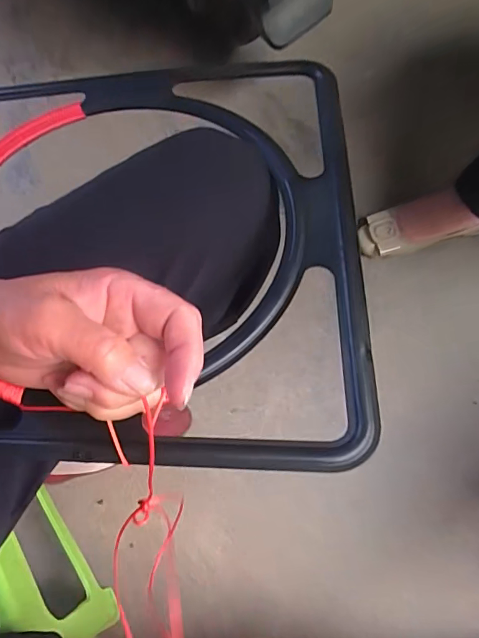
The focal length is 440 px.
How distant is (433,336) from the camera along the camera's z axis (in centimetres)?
82.6

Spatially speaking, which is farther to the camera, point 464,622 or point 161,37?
point 161,37

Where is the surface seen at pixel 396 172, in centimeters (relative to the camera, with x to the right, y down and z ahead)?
(27.9, -26.5, 98.1)

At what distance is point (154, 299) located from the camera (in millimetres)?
208

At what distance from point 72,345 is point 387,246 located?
724mm

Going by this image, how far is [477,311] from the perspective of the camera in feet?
2.789

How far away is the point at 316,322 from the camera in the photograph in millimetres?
805

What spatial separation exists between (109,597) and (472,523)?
543mm

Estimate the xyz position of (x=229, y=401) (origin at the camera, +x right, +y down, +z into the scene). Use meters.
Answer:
(-0.029, 0.147, 0.717)

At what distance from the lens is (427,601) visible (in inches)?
24.69

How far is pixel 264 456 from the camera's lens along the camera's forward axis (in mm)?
232

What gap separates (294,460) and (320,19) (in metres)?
0.824

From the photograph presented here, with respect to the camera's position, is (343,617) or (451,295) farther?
(451,295)

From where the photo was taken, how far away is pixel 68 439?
9.09 inches

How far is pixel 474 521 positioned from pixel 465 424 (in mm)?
147

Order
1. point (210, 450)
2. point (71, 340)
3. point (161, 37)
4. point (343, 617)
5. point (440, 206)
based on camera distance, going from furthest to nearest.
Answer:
point (161, 37) → point (440, 206) → point (343, 617) → point (210, 450) → point (71, 340)

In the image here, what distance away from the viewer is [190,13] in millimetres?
998

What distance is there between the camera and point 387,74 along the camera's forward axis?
1.064 meters

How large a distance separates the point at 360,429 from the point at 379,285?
0.630 metres

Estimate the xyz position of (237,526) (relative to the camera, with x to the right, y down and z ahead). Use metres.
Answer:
(-0.012, 0.315, 0.623)

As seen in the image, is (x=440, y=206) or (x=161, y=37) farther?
(x=161, y=37)

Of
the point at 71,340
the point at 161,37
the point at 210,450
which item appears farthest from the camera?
the point at 161,37

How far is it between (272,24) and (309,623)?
92.1 cm
